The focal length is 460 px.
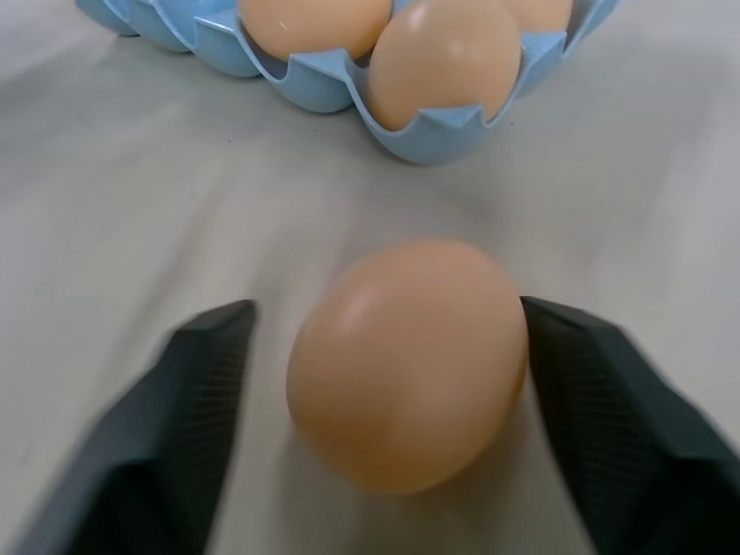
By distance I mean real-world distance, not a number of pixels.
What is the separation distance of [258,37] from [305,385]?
12.5 cm

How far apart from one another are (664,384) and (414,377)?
1.42 inches

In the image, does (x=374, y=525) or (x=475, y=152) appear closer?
(x=374, y=525)

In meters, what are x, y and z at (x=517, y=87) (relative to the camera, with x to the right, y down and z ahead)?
(0.047, -0.058, 0.141)

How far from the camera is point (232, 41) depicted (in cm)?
16.4

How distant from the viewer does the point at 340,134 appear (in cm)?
17.2

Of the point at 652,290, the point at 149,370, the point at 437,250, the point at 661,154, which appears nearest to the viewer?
the point at 149,370

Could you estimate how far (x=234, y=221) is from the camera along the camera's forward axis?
5.84 inches

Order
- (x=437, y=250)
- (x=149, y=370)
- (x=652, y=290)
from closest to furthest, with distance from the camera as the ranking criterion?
(x=149, y=370), (x=437, y=250), (x=652, y=290)

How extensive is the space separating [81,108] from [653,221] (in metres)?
0.23

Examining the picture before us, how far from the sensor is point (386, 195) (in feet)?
0.49

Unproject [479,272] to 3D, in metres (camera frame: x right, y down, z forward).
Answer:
(0.022, -0.001, 0.087)

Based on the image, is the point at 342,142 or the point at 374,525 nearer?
the point at 374,525

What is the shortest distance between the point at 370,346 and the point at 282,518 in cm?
4.1

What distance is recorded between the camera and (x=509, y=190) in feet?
0.48

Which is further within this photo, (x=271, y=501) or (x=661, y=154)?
(x=661, y=154)

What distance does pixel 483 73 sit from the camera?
129 millimetres

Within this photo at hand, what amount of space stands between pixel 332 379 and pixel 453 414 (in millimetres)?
21

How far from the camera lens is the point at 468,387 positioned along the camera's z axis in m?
0.08

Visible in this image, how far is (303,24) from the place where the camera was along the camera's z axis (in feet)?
0.48

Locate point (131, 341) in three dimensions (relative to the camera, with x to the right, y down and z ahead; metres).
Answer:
(-0.063, 0.018, 0.122)

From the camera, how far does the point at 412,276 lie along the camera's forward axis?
0.271ft

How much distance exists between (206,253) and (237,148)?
5.4cm
